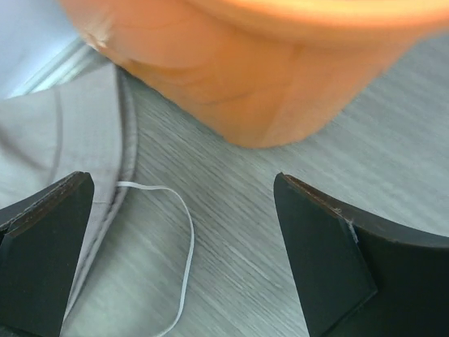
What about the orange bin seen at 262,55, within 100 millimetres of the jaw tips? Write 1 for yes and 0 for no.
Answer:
1
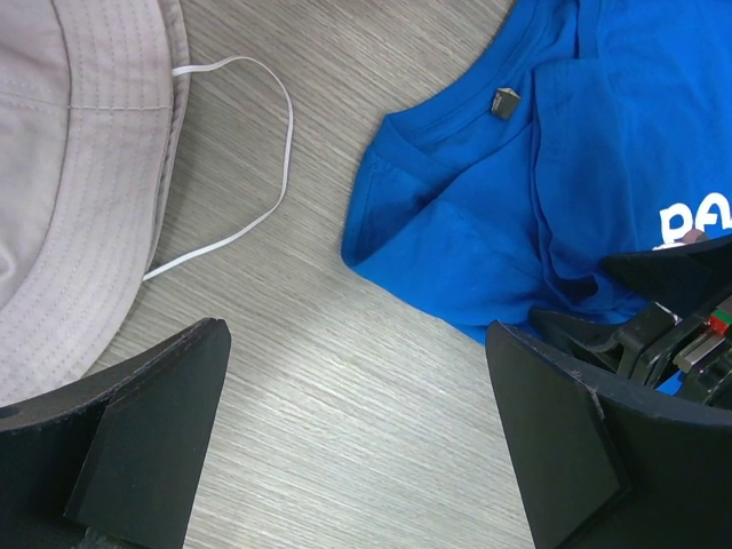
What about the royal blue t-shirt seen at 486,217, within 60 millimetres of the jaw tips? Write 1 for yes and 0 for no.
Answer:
0
